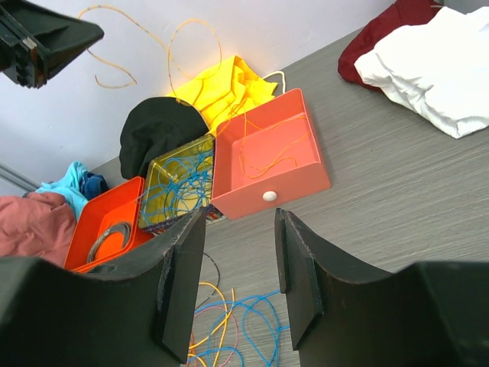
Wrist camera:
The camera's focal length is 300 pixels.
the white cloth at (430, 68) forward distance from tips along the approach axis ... 277 millimetres
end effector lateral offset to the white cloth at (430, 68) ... 239 millimetres right
